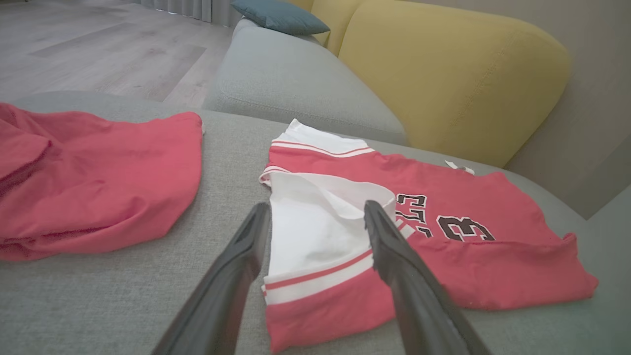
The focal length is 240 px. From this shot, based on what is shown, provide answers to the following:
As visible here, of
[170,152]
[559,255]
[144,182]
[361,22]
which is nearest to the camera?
[144,182]

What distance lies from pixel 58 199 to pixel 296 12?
1.767 meters

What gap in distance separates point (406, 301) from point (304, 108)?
0.572 meters

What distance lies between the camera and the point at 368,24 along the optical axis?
1.132 m

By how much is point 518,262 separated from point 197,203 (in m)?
0.342

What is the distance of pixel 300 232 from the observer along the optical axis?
0.194 m

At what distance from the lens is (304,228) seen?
19.7 centimetres

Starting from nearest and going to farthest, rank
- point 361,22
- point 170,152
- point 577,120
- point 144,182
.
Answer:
point 144,182, point 170,152, point 577,120, point 361,22

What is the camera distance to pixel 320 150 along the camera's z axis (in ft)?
1.069

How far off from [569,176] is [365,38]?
3.178 ft

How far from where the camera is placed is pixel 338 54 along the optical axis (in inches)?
58.31

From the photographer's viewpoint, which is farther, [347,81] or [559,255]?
[347,81]

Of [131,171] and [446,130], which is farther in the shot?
[446,130]

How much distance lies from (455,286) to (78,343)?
0.266 m

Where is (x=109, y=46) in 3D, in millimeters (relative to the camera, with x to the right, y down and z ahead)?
(-1298, -897, 1450)

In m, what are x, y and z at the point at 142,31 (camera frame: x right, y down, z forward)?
(-1.395, -1.260, 1.867)

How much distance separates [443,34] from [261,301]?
0.838 m

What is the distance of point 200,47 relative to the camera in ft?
6.452

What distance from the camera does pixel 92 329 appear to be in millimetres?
131

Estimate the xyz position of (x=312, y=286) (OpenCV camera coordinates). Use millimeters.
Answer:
(-2, 67, 163)

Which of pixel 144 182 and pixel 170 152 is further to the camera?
pixel 170 152

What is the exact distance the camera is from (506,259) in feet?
0.842

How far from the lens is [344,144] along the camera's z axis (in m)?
0.386
